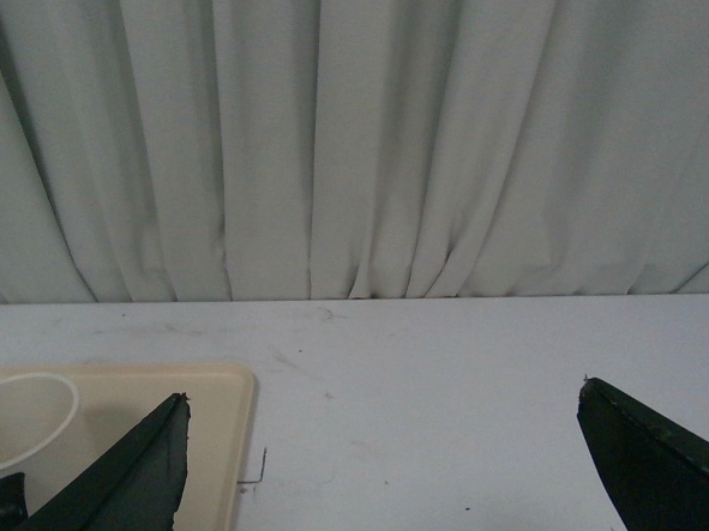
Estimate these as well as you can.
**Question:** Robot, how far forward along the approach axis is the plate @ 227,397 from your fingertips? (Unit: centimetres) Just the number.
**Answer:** 28.5

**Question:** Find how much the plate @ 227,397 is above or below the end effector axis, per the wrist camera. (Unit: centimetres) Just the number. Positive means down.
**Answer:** +26.6

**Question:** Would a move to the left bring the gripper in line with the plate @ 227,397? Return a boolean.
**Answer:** true

